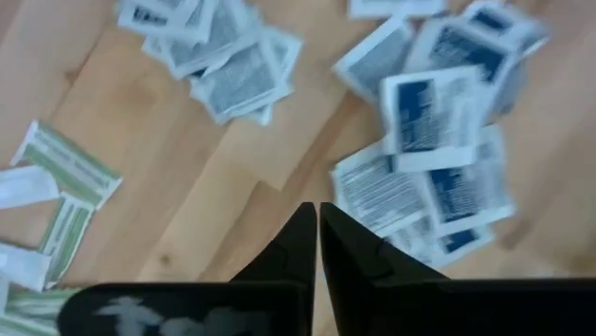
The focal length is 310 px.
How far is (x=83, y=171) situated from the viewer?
7.01 inches

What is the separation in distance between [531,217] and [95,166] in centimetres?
25.3

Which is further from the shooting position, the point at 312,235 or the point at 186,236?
the point at 186,236

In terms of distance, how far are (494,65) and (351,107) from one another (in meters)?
0.077

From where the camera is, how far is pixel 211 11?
0.160 metres

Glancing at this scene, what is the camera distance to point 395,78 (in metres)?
0.161

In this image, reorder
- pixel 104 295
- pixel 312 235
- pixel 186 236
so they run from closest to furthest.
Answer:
pixel 104 295 < pixel 312 235 < pixel 186 236

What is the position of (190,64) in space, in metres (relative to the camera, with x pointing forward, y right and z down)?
(0.160, -0.056, -0.054)

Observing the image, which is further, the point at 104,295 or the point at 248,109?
the point at 248,109

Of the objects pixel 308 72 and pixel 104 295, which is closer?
pixel 104 295

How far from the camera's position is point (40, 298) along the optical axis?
0.187 m

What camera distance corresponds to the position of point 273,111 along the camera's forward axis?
0.173m

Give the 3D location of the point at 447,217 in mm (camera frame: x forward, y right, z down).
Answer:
(175, 84, 28)

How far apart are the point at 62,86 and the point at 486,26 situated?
0.235m

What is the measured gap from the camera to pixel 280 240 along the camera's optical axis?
0.250ft

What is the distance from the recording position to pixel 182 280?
186mm

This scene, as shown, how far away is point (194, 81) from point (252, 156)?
5.1 centimetres

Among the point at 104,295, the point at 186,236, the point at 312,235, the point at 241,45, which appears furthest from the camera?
the point at 186,236

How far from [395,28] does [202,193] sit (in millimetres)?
139

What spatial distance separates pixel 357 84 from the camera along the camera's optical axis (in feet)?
0.544

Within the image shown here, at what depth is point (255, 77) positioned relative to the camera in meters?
0.167

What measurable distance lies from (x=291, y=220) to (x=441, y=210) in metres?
0.118

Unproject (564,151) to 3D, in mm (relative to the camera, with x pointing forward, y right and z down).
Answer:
(172, 147, -9)
